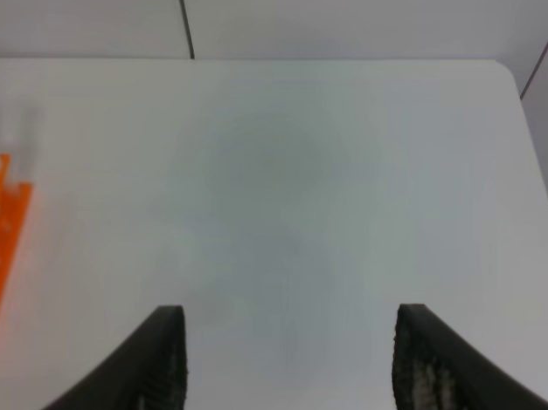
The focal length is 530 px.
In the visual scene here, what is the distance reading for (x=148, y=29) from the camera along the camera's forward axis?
0.574 meters

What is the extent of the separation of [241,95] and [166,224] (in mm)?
177

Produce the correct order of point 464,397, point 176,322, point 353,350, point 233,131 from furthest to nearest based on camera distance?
1. point 233,131
2. point 353,350
3. point 176,322
4. point 464,397

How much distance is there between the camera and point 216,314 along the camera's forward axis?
17.74 inches

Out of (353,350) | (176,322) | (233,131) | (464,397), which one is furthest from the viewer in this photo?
(233,131)

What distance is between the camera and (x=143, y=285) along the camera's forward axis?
1.520 ft

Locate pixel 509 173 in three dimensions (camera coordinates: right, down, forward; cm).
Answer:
(23.4, -3.2, 53.4)

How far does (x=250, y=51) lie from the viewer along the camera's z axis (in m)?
0.599

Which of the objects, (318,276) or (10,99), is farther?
(10,99)

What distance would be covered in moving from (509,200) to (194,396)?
0.341 m

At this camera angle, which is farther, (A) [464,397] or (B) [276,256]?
(B) [276,256]

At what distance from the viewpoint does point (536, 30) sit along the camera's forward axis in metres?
0.572

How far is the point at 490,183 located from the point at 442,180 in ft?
0.152

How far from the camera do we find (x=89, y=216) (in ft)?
1.638

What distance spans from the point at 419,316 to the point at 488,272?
0.401 meters

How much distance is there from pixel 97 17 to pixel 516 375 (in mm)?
521

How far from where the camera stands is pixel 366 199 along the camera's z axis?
515mm

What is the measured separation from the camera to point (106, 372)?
0.289 feet

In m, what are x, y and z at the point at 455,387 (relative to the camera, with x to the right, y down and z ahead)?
(0.029, 0.029, 0.085)

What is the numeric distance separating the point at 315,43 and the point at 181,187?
222 mm

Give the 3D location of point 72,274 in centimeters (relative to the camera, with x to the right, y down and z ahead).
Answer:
(-17.6, 6.1, 46.8)

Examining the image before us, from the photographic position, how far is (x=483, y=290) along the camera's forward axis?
1.528 feet

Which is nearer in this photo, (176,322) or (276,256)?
(176,322)
